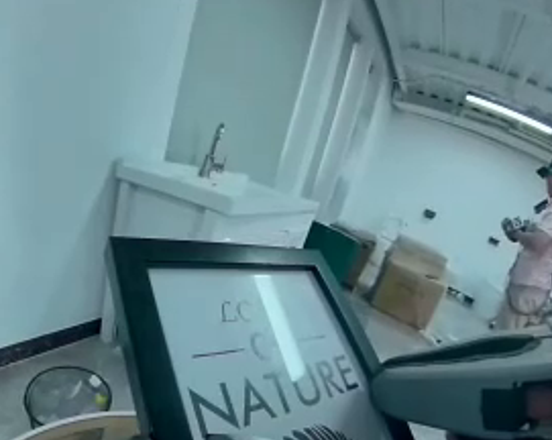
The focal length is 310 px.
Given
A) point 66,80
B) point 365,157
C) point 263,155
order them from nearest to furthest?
point 66,80 < point 263,155 < point 365,157

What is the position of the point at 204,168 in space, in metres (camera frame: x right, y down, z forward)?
(-0.339, -0.263, 1.503)

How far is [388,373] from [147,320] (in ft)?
0.429

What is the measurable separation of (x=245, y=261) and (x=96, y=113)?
1059 mm

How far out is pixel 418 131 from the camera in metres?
5.145

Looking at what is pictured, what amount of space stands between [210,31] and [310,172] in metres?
2.164

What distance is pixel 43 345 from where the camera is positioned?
93.7cm

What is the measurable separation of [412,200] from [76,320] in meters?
5.218

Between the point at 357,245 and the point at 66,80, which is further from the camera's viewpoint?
the point at 357,245

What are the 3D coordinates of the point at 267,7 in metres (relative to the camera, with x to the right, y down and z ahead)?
(0.024, -1.366, 1.889)

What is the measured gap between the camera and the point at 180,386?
0.099 meters

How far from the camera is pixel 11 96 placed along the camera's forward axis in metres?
0.655

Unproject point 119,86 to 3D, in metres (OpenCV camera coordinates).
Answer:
(-0.523, -0.504, 0.988)

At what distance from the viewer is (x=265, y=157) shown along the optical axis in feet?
8.269

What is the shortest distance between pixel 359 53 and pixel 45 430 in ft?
13.644

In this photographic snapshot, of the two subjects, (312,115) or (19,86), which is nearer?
(19,86)

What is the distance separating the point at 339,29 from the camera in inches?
103.02

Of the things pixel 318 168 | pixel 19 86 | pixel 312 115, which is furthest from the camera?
pixel 318 168

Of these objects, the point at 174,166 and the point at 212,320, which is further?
the point at 174,166

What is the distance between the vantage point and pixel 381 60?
404.3 centimetres

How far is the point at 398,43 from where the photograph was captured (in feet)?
12.112

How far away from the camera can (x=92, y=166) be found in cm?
97.9

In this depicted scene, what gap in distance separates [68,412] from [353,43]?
4.094 m
